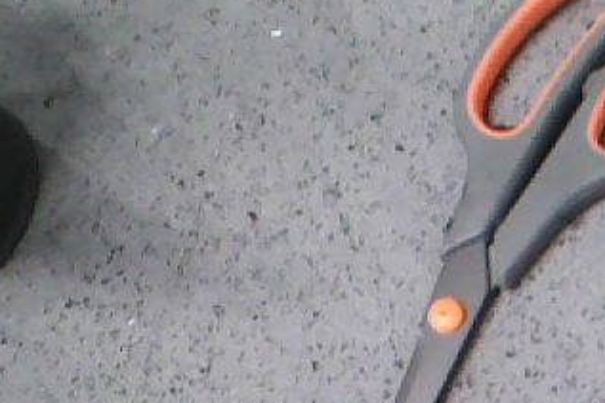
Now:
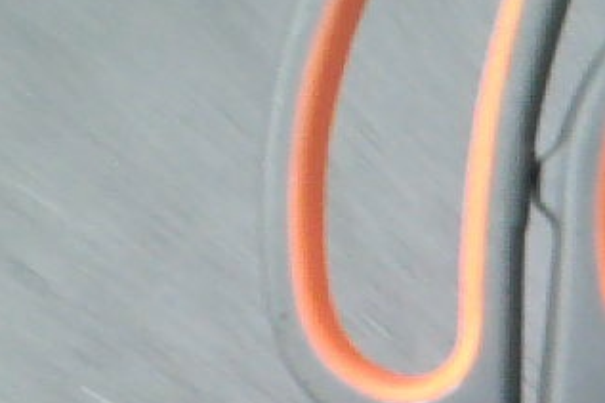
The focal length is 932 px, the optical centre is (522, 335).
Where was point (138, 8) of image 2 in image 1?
out of view
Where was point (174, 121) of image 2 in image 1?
out of view
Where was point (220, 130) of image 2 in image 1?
out of view
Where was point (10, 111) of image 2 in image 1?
out of view
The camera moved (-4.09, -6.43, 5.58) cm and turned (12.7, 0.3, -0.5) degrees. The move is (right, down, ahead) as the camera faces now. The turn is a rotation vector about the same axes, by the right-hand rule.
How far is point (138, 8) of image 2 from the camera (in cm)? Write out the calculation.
Same point in image 1: out of view, so can't triangulate
Depth ≈ 39.7 cm
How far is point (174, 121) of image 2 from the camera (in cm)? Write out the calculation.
Same point in image 1: out of view, so can't triangulate
Depth ≈ 35.8 cm
